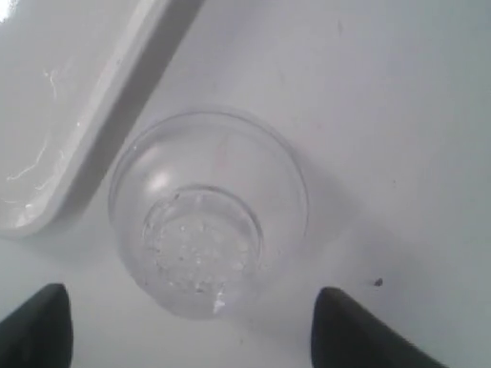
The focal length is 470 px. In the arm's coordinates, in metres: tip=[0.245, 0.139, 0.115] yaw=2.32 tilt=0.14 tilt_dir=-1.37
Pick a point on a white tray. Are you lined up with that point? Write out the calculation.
White tray: pixel (2, 90)
Going straight down, the gripper lands at: (212, 220)
Offset right in the image: about -0.095 m
Offset up in the image: about 0.055 m
Image right, in the arm's axes = (cos(yaw), sin(yaw)) = (cos(2.32), sin(2.32)) = (-0.681, 0.732)
Image up, in the arm's axes = (-sin(yaw), cos(yaw)) = (-0.732, -0.681)
Move = offset right * image right + offset up * image up = -0.095 * (-0.681, 0.732) + 0.055 * (-0.732, -0.681) = (0.024, -0.107) m
Goal = tip + move = (0.245, 0.139) + (0.024, -0.107) = (0.269, 0.032) m
Length of the move = sqrt(0.024^2 + (-0.107)^2) = 0.110 m
Lined up (within 0.02 m)? 0.110 >= 0.02, so no
